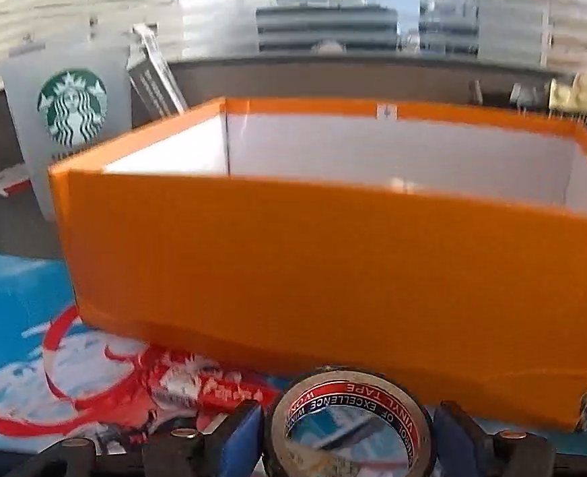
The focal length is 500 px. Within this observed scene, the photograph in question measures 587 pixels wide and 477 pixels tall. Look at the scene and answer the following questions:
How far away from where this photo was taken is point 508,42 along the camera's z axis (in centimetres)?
42.2

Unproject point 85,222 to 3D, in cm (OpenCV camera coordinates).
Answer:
(-11.2, -1.0, 25.6)

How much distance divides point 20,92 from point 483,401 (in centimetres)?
46.1

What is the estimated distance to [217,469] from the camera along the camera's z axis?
0.306 ft

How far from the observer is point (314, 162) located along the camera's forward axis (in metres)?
0.400

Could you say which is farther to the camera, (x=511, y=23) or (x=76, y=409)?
(x=511, y=23)

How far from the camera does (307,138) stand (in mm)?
392

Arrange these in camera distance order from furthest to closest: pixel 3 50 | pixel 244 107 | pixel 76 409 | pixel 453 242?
pixel 3 50
pixel 244 107
pixel 76 409
pixel 453 242

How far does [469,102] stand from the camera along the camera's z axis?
452 mm

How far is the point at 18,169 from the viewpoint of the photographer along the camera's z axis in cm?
70.7

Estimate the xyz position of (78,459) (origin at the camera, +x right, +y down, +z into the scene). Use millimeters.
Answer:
(-39, 38, 77)

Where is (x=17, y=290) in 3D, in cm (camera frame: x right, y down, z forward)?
(-21.6, 3.5, 34.8)

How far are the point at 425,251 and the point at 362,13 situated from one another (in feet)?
1.209

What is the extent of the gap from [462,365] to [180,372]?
14.3 cm

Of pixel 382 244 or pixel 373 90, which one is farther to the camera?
pixel 373 90

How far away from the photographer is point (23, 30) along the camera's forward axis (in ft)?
2.115

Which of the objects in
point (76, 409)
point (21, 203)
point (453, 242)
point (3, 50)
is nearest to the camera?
point (453, 242)

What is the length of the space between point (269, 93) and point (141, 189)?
0.336 meters

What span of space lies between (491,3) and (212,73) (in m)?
0.308

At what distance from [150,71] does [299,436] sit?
393 millimetres

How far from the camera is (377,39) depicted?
1.549 feet

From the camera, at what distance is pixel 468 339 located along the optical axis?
0.188 meters
